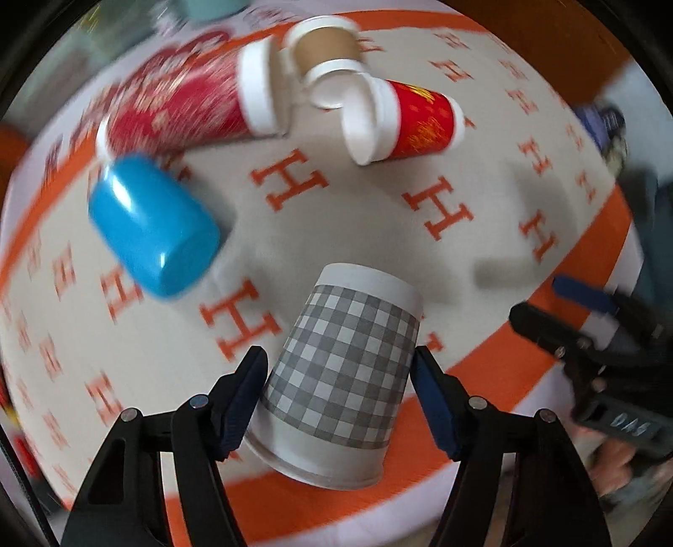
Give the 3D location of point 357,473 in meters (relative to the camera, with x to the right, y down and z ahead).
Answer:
(0.009, 0.072, 0.079)

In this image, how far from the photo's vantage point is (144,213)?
0.124 metres

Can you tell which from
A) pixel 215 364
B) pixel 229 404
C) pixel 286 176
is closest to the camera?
pixel 229 404

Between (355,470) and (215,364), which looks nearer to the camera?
(355,470)

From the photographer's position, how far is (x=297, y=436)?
8.0cm

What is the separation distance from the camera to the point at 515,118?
0.214m

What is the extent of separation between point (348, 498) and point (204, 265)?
21.5 centimetres

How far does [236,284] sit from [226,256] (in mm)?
23

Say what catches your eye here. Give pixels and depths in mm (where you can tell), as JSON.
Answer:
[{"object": "dark red cup", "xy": [185, 105], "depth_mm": 126}, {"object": "checked cup", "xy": [342, 370], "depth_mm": 89}, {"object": "brown cup", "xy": [326, 49]}, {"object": "blue cup", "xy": [153, 225], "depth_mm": 125}, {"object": "cloth", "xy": [378, 219], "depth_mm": 187}, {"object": "bright red cup", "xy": [403, 120], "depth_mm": 139}]

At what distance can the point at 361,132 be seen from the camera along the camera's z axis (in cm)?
16.7

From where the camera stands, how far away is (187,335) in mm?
169

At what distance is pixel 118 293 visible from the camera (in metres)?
0.170

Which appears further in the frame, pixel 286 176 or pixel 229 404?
pixel 286 176

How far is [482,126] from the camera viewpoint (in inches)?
8.15

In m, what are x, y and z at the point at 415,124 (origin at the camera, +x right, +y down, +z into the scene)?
(0.054, -0.107, 0.142)

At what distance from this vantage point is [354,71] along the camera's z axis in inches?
6.01

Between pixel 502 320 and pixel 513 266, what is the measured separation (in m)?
0.050

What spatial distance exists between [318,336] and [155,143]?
19.7 centimetres
